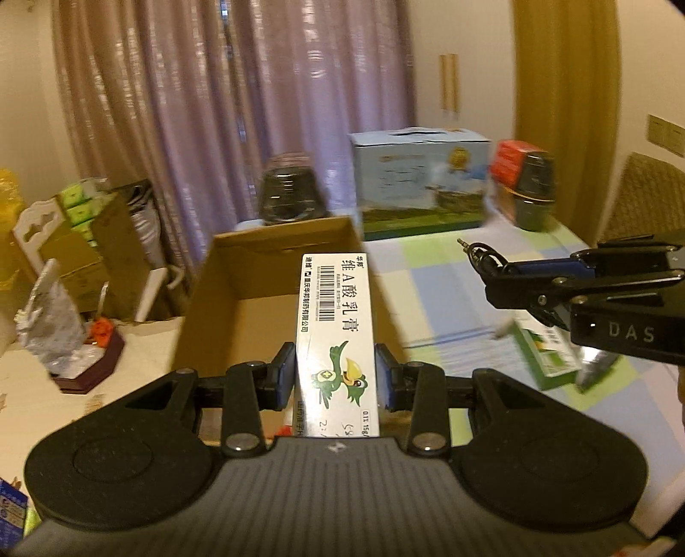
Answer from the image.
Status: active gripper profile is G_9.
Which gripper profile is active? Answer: The active gripper profile is G_9.
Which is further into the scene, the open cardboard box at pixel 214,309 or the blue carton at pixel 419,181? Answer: The blue carton.
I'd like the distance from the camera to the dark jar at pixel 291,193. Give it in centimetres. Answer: Roughly 52.5 cm.
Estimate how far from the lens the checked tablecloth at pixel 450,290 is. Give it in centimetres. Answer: Roughly 50.1 cm.
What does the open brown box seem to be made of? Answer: It seems to be made of cardboard.
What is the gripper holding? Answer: A long white medicine box
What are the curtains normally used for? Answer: They are used to cover a window and block light.
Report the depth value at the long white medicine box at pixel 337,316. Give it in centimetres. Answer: Roughly 14.4 cm.
